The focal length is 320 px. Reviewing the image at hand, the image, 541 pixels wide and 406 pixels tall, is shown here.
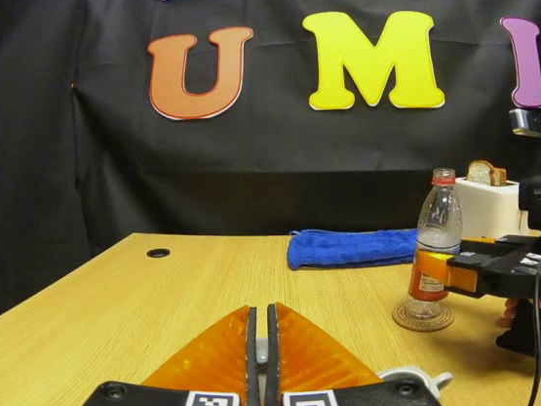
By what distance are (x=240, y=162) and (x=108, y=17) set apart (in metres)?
0.719

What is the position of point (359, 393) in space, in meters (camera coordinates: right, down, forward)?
(0.026, 0.063, 0.072)

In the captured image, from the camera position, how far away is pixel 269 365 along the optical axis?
0.330 feet

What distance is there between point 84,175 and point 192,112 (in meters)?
0.401

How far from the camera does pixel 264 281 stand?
0.535 m

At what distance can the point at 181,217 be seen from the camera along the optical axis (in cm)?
82.9

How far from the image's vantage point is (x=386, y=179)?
0.719 meters

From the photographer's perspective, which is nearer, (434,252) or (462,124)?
(434,252)

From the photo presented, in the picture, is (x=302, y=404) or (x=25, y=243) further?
(x=25, y=243)

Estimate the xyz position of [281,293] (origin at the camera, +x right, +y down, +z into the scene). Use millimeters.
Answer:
(18, 168, 490)

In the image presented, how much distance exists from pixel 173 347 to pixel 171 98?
70.0cm

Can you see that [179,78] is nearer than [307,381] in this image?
No

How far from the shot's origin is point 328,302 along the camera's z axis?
1.491ft

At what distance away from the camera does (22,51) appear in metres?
0.569

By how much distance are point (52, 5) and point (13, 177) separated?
2.051 ft

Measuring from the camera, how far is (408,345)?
0.323 m

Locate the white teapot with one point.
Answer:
[421, 376]

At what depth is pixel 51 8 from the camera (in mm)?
600
